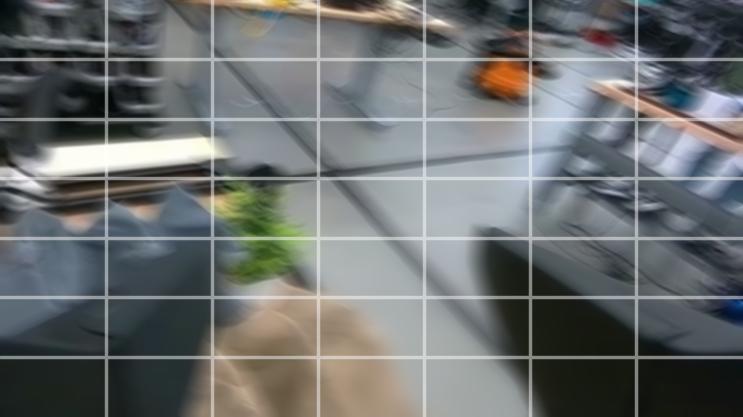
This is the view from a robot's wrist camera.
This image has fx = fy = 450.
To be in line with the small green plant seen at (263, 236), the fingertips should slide 2 inches to the left.
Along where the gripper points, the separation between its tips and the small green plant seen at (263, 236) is 14 inches.
